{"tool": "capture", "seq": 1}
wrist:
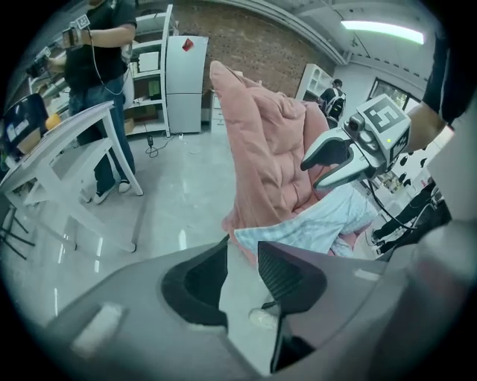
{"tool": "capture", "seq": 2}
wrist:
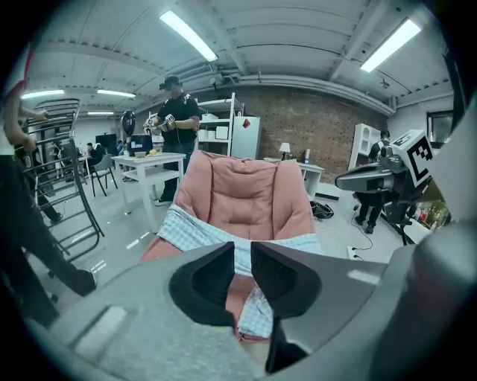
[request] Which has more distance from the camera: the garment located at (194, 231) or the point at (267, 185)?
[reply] The point at (267, 185).
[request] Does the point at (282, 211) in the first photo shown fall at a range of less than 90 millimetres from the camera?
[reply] No.
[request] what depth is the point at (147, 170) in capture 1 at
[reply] About 1029 millimetres.
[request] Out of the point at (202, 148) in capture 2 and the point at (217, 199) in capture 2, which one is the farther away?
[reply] The point at (202, 148) in capture 2.
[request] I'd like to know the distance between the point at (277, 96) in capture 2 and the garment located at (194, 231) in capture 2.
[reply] About 3039 millimetres.
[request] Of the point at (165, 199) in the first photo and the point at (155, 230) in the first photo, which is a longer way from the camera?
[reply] The point at (165, 199) in the first photo.
